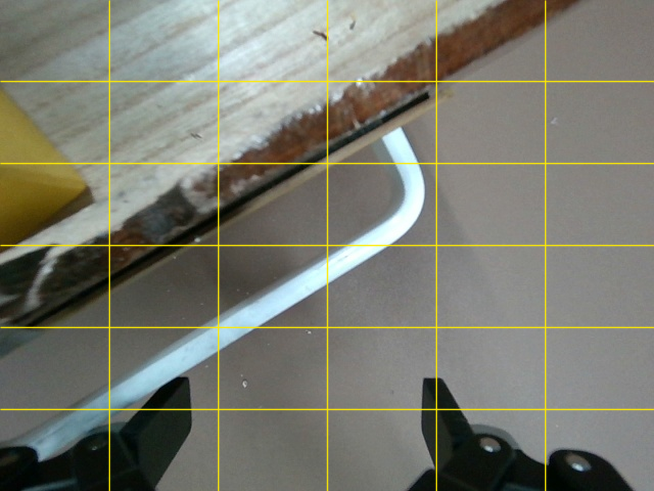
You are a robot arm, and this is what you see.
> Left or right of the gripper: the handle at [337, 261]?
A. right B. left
A
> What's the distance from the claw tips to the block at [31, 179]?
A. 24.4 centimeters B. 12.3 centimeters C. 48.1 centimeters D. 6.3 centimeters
B
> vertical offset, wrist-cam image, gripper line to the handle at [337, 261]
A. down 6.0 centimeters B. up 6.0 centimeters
B
